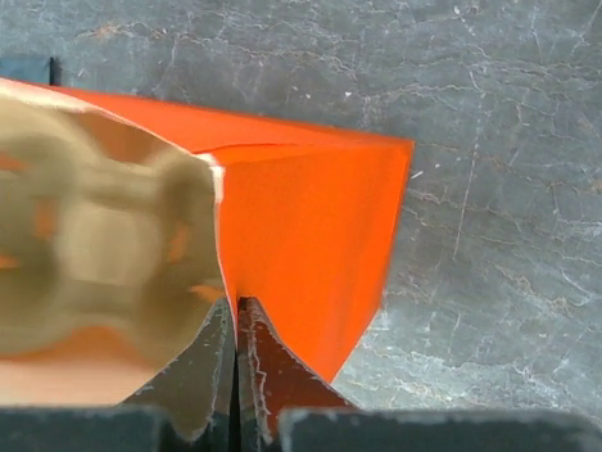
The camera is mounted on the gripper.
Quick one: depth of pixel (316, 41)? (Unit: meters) 0.370 meters
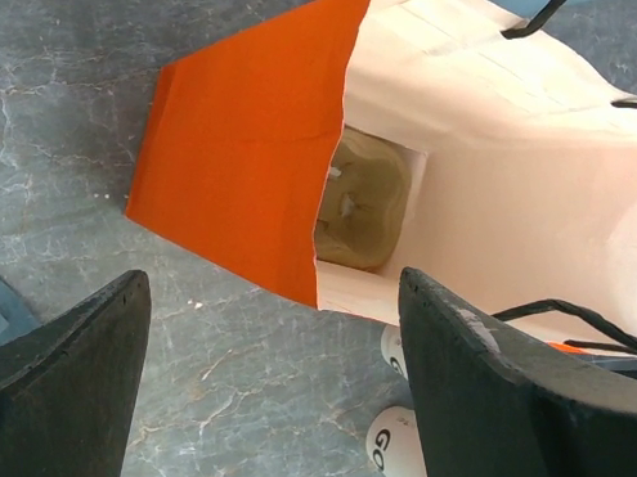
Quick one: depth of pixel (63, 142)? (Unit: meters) 0.363 meters
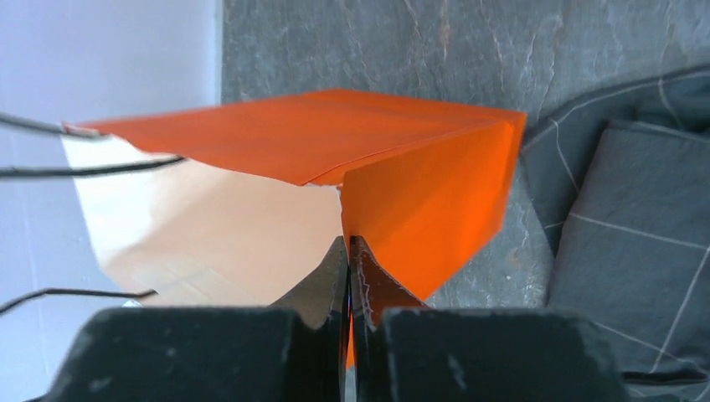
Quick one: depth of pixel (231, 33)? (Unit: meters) 0.507 meters
